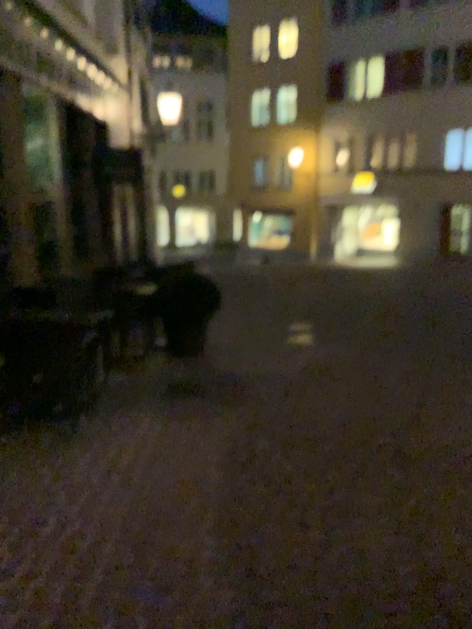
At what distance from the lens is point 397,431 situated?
11.1 feet

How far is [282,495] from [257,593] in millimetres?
800

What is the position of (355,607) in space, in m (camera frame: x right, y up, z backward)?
(0.41, -1.01, -2.09)

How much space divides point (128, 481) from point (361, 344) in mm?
2449

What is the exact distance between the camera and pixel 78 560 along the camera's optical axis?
8.01 ft

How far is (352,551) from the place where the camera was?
243 centimetres

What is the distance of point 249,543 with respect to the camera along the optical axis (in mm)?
2523

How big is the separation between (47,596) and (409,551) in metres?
1.38

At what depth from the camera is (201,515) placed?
2.82 m

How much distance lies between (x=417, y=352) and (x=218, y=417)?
171 cm

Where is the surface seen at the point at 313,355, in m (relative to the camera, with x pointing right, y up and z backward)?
(0.62, -0.33, -4.85)

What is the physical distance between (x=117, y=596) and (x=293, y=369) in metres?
2.63

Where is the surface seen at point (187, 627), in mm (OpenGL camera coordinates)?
(-161, -1044, -2020)

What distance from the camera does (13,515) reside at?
281 centimetres

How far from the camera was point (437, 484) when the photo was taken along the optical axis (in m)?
2.73

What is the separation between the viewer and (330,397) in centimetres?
402

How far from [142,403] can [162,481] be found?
3.40 feet

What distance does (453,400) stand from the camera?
12.2 ft
